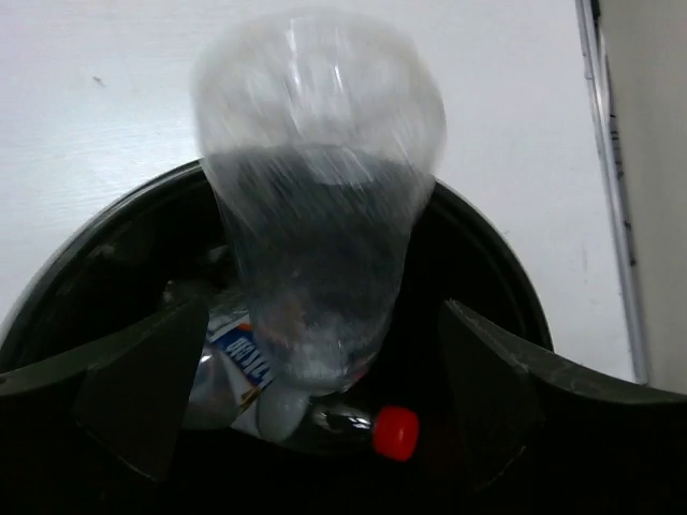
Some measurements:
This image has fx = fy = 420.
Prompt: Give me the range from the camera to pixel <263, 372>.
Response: Maybe 26 cm.

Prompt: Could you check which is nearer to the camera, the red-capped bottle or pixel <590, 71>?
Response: The red-capped bottle, I think.

